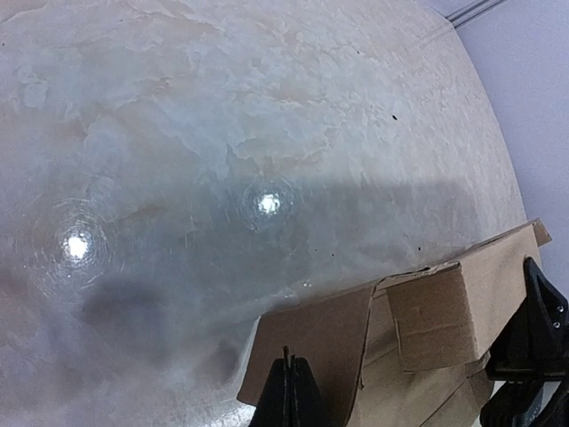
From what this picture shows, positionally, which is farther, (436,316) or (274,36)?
(274,36)

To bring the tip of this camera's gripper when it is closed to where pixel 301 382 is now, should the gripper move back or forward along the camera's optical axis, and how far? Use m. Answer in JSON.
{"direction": "back", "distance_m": 0.018}

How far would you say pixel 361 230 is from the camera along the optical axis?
0.738 feet

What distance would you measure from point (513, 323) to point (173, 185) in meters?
0.264

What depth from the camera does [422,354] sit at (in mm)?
142

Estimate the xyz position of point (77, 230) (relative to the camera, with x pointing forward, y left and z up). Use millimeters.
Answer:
(124, 96, -8)

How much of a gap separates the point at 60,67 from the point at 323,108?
18.5cm

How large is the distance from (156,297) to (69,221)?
0.180ft

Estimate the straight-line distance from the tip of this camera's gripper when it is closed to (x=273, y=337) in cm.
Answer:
5.2

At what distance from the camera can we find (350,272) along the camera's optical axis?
21.1 cm

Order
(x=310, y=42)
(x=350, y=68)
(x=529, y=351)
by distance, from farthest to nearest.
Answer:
1. (x=350, y=68)
2. (x=310, y=42)
3. (x=529, y=351)

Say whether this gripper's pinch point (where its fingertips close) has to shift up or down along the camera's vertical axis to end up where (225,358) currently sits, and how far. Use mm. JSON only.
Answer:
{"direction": "down", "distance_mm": 24}

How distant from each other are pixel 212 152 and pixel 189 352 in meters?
0.108

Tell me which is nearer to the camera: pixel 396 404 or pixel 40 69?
pixel 40 69

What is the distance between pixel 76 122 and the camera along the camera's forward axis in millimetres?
131

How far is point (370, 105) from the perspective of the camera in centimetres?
26.9

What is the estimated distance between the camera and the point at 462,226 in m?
0.326

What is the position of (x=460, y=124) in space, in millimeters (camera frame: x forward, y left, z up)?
(396, -254, 129)

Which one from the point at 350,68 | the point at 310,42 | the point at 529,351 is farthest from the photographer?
the point at 350,68

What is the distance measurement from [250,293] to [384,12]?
1.315 feet

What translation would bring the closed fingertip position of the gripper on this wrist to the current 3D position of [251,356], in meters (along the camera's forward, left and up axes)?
(0.060, 0.019, -0.024)

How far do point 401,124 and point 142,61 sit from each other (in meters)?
0.243

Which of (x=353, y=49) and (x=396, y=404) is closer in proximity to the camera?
(x=396, y=404)

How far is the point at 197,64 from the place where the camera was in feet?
0.585

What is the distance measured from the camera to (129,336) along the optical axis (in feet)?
0.416

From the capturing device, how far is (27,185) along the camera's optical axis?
112 millimetres

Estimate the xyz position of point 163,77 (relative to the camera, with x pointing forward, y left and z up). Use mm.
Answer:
(163, 72, 80)
